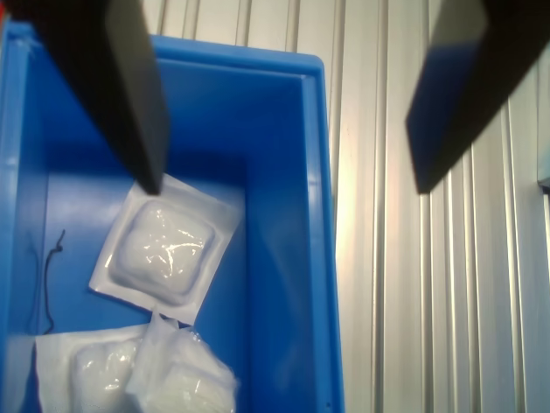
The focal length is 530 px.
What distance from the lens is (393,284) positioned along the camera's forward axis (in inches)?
15.88

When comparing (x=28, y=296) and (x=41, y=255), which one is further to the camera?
(x=41, y=255)

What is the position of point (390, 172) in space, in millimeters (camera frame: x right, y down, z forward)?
(92, -27, 426)

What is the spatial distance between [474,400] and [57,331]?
29.8 cm

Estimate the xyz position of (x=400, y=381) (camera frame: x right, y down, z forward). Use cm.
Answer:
(9.0, 12.6, 38.7)

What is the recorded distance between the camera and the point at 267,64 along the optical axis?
0.887 feet

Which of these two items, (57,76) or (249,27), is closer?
(57,76)

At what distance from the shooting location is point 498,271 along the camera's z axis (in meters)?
0.436

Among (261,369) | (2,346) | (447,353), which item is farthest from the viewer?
(447,353)

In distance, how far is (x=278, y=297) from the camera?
0.301 meters

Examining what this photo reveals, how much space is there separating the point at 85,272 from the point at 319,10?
0.907ft

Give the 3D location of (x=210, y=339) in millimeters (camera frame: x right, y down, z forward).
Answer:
(-42, 86, 349)

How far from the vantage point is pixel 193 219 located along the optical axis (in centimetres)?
33.6

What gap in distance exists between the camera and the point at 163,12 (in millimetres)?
395

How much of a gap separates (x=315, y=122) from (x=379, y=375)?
20.4 cm

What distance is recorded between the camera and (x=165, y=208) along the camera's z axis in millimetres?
331

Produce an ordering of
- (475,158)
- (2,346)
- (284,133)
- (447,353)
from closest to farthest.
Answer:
(2,346), (284,133), (447,353), (475,158)

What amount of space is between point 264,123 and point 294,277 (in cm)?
9.7

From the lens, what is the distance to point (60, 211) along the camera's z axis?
339 mm

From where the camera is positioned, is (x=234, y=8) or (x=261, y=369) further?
(x=234, y=8)

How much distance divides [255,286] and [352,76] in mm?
197

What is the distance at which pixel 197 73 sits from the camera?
26.8 cm

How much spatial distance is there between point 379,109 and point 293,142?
0.569 feet
